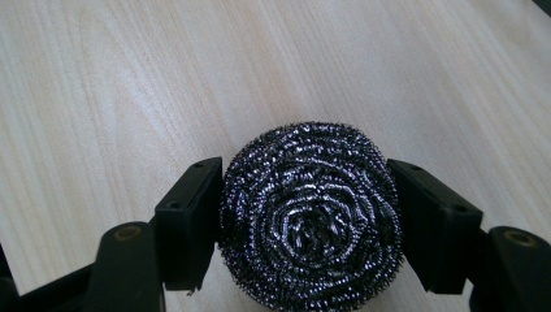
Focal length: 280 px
<question>Tell me the distance from the camera to pixel (x=355, y=164).</question>
<answer>66 mm</answer>
<question>what is distance of pixel (x=304, y=56) to the camera</question>
<answer>119 mm</answer>
<question>Could you estimate how far pixel (x=519, y=196) is from the camera?</question>
<answer>111 mm</answer>
